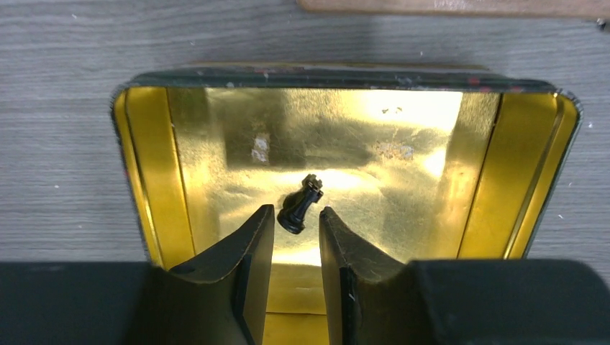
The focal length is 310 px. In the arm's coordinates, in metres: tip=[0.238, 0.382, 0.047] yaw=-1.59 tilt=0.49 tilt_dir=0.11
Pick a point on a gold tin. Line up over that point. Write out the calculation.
Gold tin: at (433, 146)
Where the gripper would land: (299, 185)
Error right in the picture ≈ 0.072 m
Error up in the picture ≈ 0.024 m
Picture right, in the arm's axes = (cos(yaw), sin(yaw)) = (cos(-1.59), sin(-1.59)) = (-0.019, -1.000)
Picture up, in the arm's axes = (-sin(yaw), cos(yaw)) = (1.000, -0.019)
Move = error right * picture right + error up * picture up = 0.072 * (-0.019, -1.000) + 0.024 * (1.000, -0.019) = (0.023, -0.072) m
Goal = tip + move = (0.238, 0.382) + (0.023, -0.072) = (0.261, 0.310) m
Distance to move = sqrt(0.023^2 + (-0.072)^2) = 0.076 m
Already lined up (within 0.02 m)? 0.076 >= 0.02, so no
